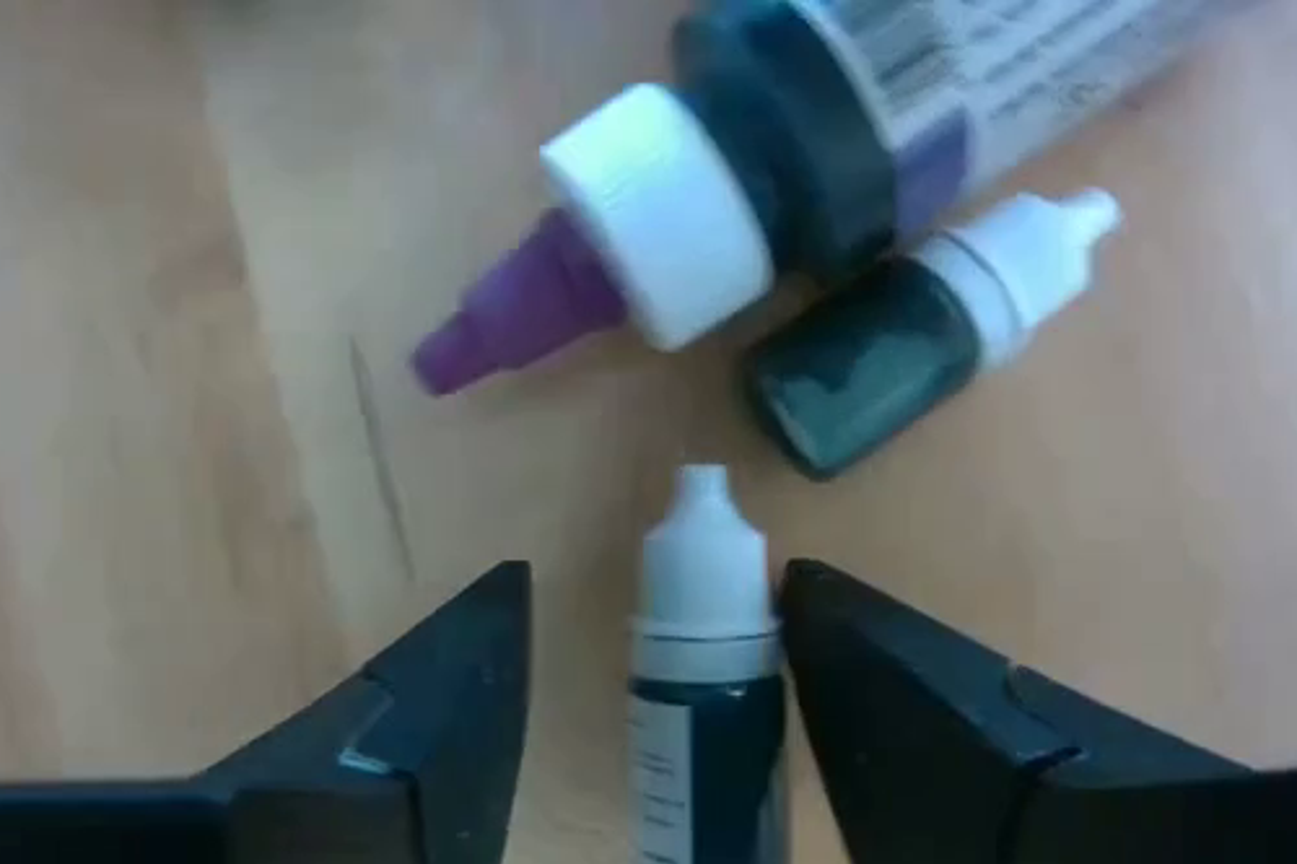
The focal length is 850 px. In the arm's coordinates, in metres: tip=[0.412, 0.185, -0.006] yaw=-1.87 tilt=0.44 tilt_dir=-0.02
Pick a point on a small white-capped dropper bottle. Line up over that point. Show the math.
Small white-capped dropper bottle: pixel (704, 681)
Where the gripper would land: (681, 611)
Error right in the picture ≈ 0.004 m
Error up in the picture ≈ -0.005 m
Picture right, in the arm's axes = (cos(yaw), sin(yaw)) = (cos(-1.87), sin(-1.87)) = (-0.295, -0.956)
Picture up, in the arm's axes = (-sin(yaw), cos(yaw)) = (0.956, -0.295)
Move = error right × picture right + error up × picture up = 0.004 × (-0.295, -0.956) + (-0.005) × (0.956, -0.295) = (-0.006, -0.002) m
New position = tip + move = (0.412, 0.185) + (-0.006, -0.002) = (0.406, 0.183) m
Length of the move = √((-0.006)² + (-0.002)²) = 0.006 m
Already lined up (within 0.02 m)? 0.006 < 0.02, so yes
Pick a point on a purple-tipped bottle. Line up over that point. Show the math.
Purple-tipped bottle: pixel (810, 144)
Where the gripper would land: (681, 611)
Error right in the picture ≈ 0.014 m
Error up in the picture ≈ 0.048 m
Picture right, in the arm's axes = (cos(yaw), sin(yaw)) = (cos(-1.87), sin(-1.87)) = (-0.295, -0.956)
Picture up, in the arm's axes = (-sin(yaw), cos(yaw)) = (0.956, -0.295)
Move = error right × picture right + error up × picture up = 0.014 × (-0.295, -0.956) + 0.048 × (0.956, -0.295) = (0.042, -0.028) m
New position = tip + move = (0.412, 0.185) + (0.042, -0.028) = (0.454, 0.157) m
Length of the move = √(0.042² + (-0.028)²) = 0.050 m
Already lined up (within 0.02 m)? 0.050 ≥ 0.02, so no
